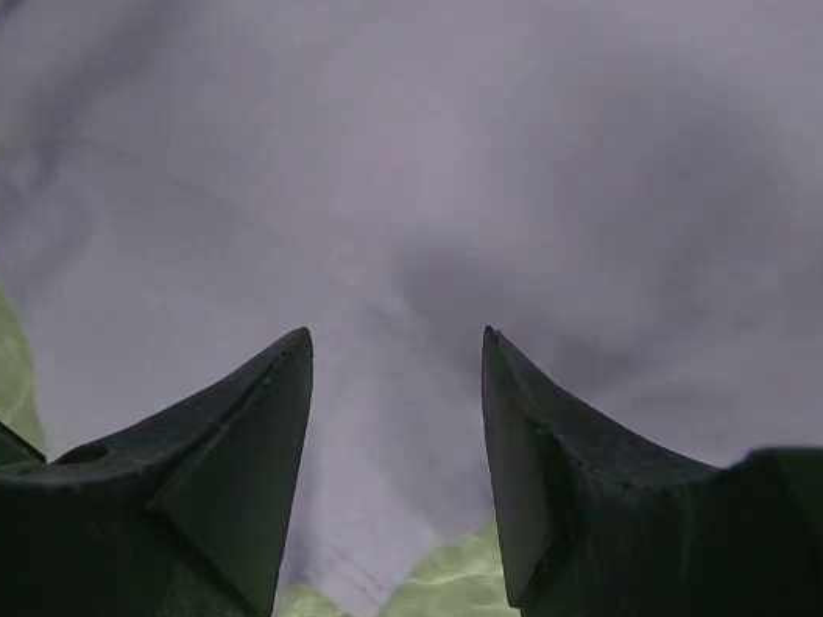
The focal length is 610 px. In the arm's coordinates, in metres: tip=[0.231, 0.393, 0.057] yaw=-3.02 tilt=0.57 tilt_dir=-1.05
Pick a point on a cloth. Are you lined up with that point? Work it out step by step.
Cloth: at (596, 131)
Spot straight below the gripper: (434, 282)
Error right in the picture: about 0.043 m
Error up in the picture: about 0.047 m
Picture right, in the arm's axes = (cos(yaw), sin(yaw)) = (cos(-3.02), sin(-3.02)) = (-0.993, -0.121)
Picture up, in the arm's axes = (-sin(yaw), cos(yaw)) = (0.121, -0.993)
Move = error right * picture right + error up * picture up = 0.043 * (-0.993, -0.121) + 0.047 * (0.121, -0.993) = (-0.037, -0.052) m
Target = tip + move = (0.231, 0.393) + (-0.037, -0.052) = (0.194, 0.341) m
Length of the move = sqrt((-0.037)^2 + (-0.052)^2) = 0.064 m
Lined up (within 0.02 m)? 0.064 >= 0.02, so no
